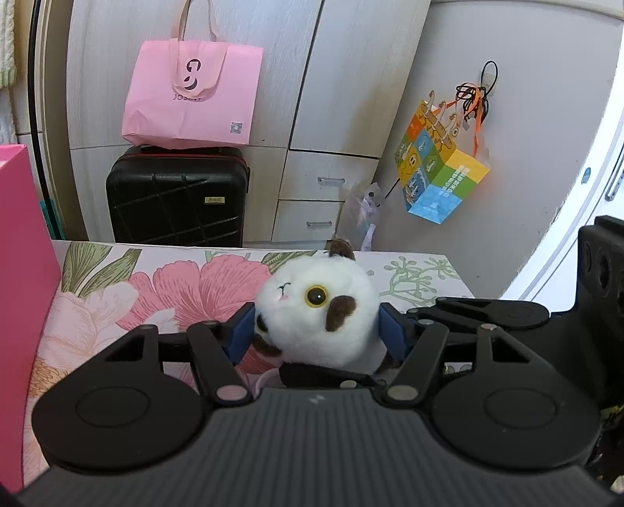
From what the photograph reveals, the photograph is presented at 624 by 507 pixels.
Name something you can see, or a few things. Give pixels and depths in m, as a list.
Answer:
- flowered tablecloth [183,284]: 0.200 m
- cupboard drawers [323,195]: 1.026 m
- colourful bag [436,175]: 0.571 m
- pink paper bag [191,93]: 0.561 m
- black suitcase [175,199]: 0.604 m
- round white plush toy [316,312]: 0.129 m

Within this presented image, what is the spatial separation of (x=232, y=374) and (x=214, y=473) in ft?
0.107

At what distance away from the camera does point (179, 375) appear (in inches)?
5.56

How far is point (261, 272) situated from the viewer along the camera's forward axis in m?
0.232

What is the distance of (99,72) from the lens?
51.1 centimetres

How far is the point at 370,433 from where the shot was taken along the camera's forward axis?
0.047m

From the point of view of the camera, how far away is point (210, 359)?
0.248 feet

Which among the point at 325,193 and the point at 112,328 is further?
the point at 325,193

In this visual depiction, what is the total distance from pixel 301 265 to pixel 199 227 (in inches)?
23.08

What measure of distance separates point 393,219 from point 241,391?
92.0cm

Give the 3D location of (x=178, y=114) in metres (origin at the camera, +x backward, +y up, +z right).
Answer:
(-0.565, 0.288, -0.310)

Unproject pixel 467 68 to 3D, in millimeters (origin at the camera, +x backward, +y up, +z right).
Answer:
(-595, 460, 405)

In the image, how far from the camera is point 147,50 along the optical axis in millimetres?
494

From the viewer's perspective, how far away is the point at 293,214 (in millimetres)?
1041

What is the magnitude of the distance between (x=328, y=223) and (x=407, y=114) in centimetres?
49.9

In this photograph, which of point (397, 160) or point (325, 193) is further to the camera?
point (325, 193)

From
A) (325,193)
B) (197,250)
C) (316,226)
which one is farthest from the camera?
(316,226)

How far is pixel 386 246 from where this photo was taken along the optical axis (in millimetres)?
965
